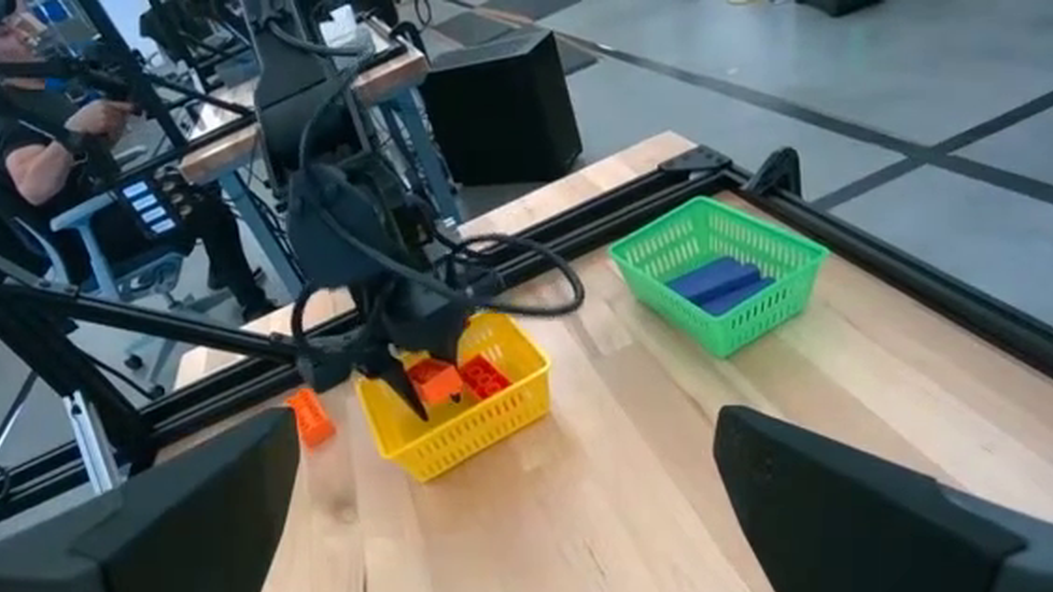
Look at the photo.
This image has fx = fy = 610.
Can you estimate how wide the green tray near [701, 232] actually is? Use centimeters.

15.9 cm

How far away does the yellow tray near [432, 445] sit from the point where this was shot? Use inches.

18.8 in

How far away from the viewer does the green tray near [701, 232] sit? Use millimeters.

590 mm

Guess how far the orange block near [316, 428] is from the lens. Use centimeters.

59.1 cm

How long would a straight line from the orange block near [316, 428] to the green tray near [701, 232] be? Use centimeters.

42.2 cm

